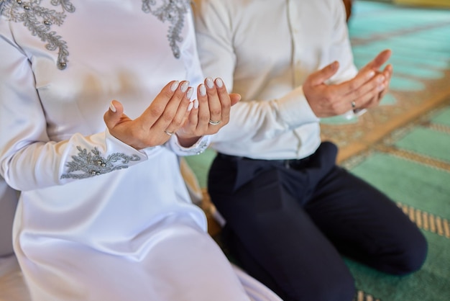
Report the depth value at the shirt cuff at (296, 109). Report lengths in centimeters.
109.6

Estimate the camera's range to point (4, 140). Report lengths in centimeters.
90.7

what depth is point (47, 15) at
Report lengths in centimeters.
92.9

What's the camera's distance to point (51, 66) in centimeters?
93.1

